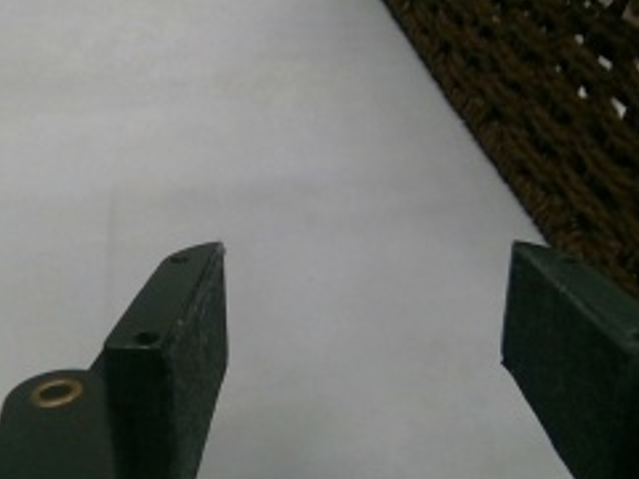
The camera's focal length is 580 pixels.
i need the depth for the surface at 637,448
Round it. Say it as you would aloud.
Seven centimetres.
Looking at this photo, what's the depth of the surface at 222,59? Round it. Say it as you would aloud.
Twenty-three centimetres.
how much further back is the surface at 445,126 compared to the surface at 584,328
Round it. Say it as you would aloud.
Fourteen centimetres.
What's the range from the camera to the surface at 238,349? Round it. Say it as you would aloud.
Fifteen centimetres.
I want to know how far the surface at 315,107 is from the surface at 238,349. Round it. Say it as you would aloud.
Ten centimetres.
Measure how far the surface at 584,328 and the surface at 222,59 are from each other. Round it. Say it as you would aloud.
Nineteen centimetres.
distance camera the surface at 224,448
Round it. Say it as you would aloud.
Fourteen centimetres.
